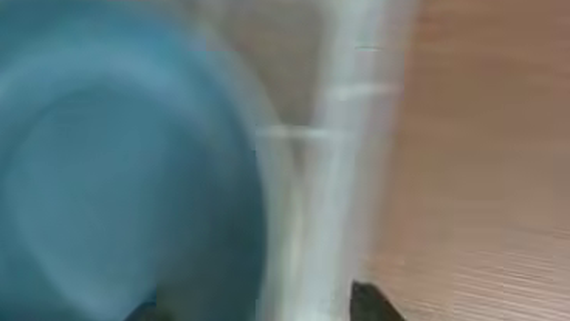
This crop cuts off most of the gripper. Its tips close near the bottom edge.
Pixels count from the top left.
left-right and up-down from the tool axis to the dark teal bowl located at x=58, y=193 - left by 10.1 centimeters / down by 6.7 centimeters
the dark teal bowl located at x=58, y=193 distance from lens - 26.0 centimeters
